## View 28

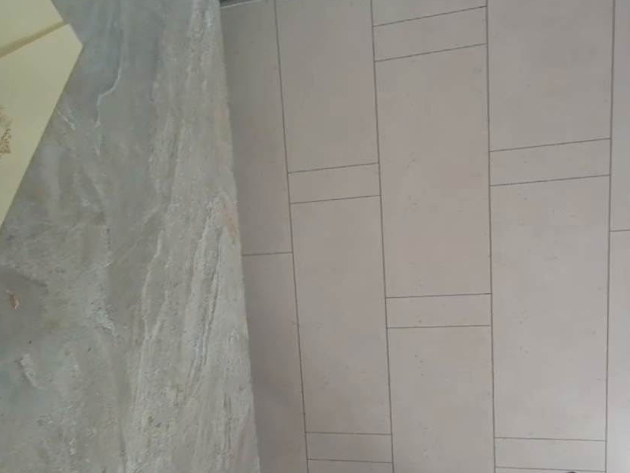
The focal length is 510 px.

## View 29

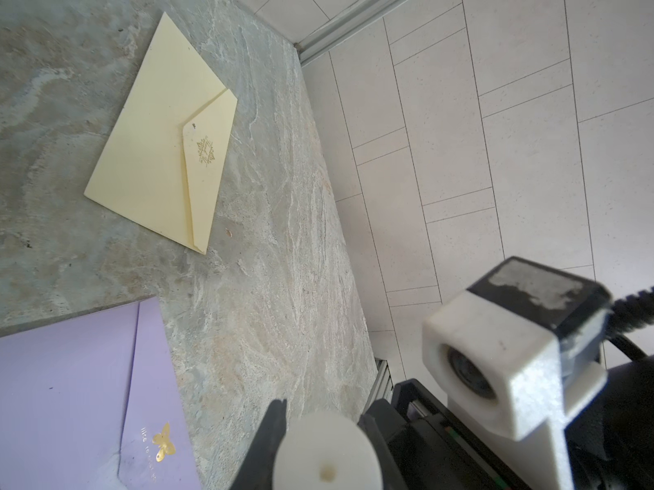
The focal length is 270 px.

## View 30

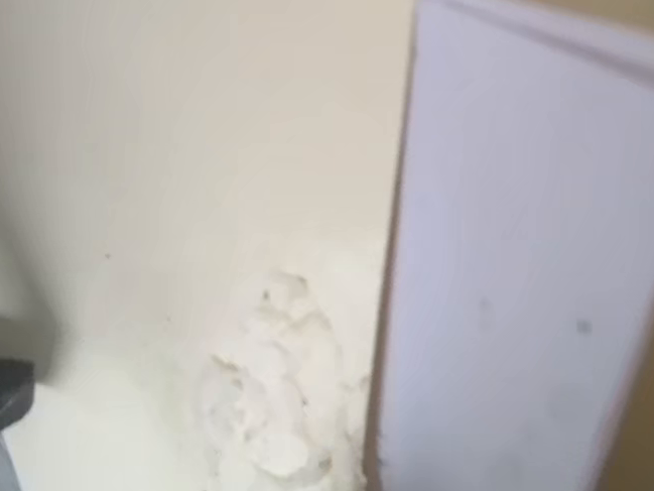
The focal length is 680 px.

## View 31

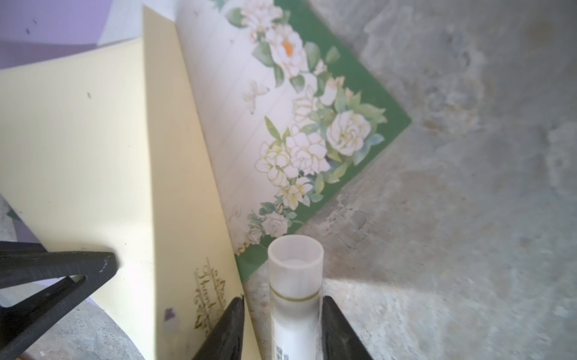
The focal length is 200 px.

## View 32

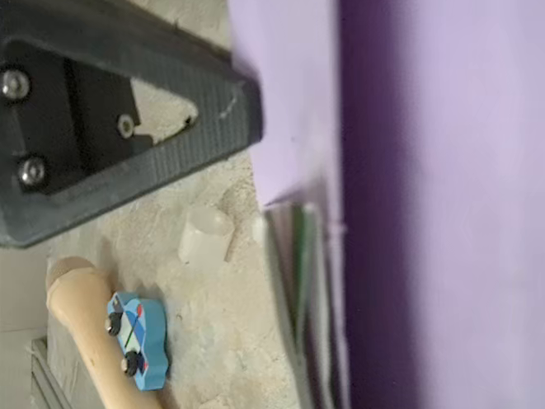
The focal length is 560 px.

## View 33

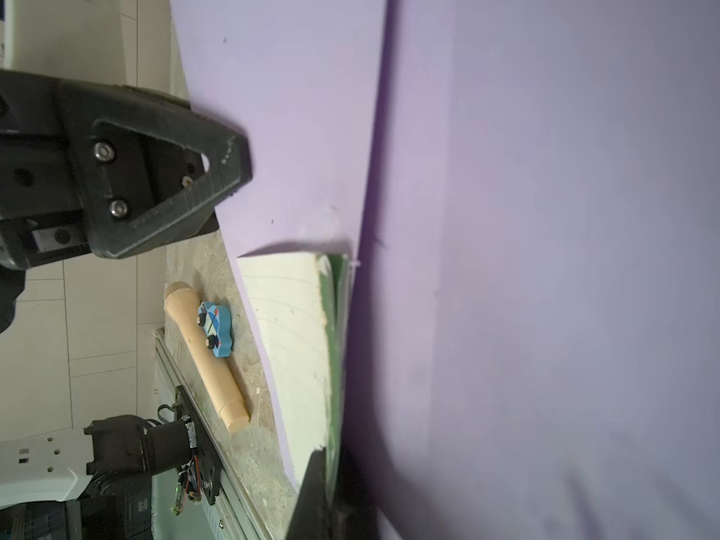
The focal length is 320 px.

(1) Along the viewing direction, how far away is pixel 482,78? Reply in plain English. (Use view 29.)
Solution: It's 0.539 meters away.
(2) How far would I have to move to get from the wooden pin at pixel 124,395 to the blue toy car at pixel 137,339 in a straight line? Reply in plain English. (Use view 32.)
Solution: roughly 0.036 meters
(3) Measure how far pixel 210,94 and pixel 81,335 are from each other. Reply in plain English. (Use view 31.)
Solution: roughly 0.247 meters
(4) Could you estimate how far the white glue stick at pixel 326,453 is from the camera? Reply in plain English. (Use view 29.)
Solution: The white glue stick at pixel 326,453 sits about 0.057 meters away.
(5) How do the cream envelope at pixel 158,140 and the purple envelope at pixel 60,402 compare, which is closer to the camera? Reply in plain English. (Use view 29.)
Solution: The purple envelope is nearer the lens.
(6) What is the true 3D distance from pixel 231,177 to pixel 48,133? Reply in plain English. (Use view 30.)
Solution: Just about 0.037 meters.
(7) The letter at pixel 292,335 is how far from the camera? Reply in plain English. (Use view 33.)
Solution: Depth: 0.097 meters.
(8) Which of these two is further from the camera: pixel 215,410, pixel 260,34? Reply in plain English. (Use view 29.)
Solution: It's pixel 260,34.
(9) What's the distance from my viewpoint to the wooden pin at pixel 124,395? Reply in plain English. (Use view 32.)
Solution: About 0.385 meters from the camera.
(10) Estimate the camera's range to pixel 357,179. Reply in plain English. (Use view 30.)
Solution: I'd say 0.073 meters.
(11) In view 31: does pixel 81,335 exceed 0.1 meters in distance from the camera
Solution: Yes
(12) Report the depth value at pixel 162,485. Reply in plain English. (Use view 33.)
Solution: The camera is 0.650 meters from pixel 162,485.
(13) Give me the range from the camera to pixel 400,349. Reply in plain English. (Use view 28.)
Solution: 0.652 meters or so.
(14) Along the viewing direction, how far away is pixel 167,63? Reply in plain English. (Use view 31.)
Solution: Roughly 0.083 meters.
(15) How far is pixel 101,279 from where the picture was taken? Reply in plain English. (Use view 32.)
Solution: 0.470 meters from the camera.
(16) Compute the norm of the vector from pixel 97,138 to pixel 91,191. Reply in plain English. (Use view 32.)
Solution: Close to 0.027 meters.
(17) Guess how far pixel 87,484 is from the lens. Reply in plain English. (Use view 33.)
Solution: Maybe 0.329 meters.
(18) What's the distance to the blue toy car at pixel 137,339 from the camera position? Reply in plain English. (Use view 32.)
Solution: Close to 0.388 meters.
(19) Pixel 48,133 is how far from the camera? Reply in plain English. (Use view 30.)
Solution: Depth: 0.104 meters.
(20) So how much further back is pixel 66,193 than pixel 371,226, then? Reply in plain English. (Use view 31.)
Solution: Pixel 66,193 is 0.024 meters farther back.
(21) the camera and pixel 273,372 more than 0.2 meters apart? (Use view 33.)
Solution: No
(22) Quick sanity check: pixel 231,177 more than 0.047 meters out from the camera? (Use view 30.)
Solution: Yes
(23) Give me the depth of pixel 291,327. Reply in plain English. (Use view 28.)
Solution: About 0.693 meters from the camera.
